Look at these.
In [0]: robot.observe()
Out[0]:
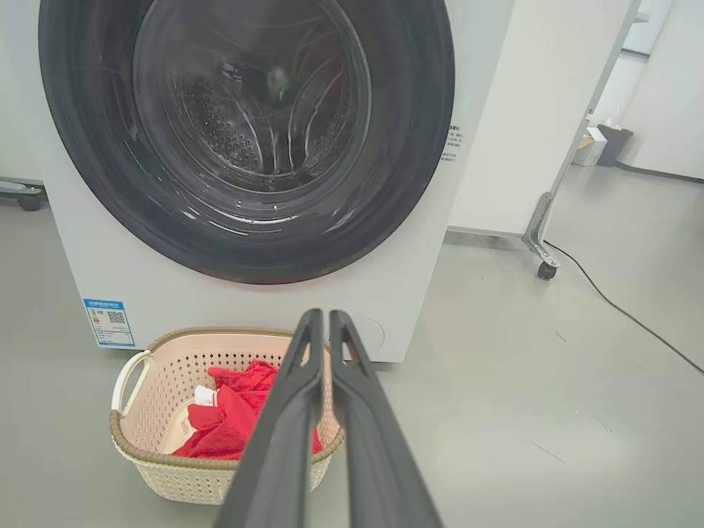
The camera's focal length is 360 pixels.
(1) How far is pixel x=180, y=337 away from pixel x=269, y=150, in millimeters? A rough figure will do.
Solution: 296 millimeters
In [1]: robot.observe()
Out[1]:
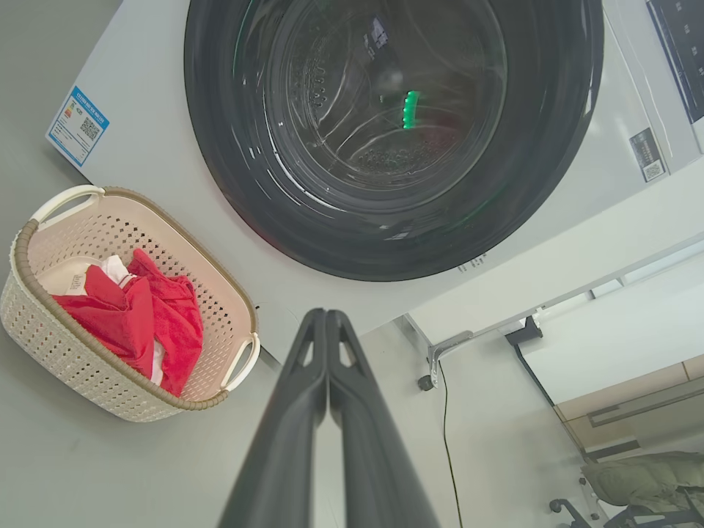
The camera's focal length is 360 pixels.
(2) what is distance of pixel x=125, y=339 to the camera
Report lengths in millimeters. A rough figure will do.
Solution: 393 millimeters
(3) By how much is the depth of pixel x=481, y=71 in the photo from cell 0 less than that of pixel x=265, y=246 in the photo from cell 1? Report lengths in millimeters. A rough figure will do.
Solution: 159 millimeters
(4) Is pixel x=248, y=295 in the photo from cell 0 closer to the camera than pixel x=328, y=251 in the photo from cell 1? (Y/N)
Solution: N
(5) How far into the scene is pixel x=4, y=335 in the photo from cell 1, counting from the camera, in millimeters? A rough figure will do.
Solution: 367 millimeters
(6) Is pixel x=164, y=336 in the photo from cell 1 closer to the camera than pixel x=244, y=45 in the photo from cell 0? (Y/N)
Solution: N
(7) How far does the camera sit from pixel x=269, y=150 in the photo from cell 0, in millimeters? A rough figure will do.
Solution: 455 millimeters
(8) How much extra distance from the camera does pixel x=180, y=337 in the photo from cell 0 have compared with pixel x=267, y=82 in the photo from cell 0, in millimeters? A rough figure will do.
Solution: 96 millimeters
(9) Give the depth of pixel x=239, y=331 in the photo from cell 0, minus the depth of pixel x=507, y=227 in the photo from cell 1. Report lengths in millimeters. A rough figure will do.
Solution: 107 millimeters
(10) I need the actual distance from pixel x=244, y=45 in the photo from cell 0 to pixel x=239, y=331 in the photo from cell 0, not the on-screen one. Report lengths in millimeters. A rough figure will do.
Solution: 371 millimeters
